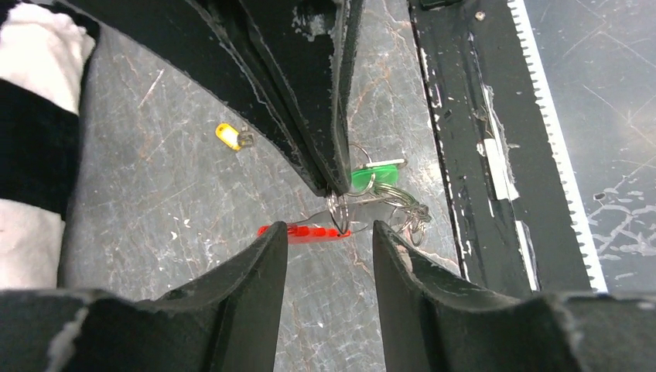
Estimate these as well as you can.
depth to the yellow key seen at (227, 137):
44.9 cm
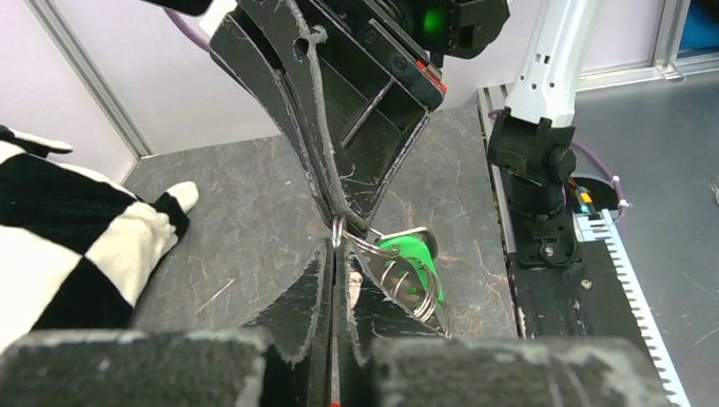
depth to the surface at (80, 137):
84.3 cm
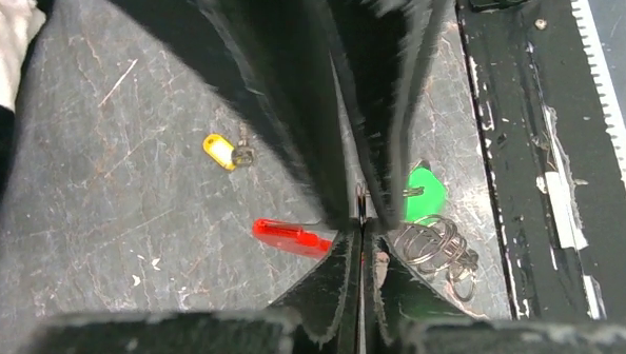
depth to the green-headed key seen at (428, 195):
41.6 cm
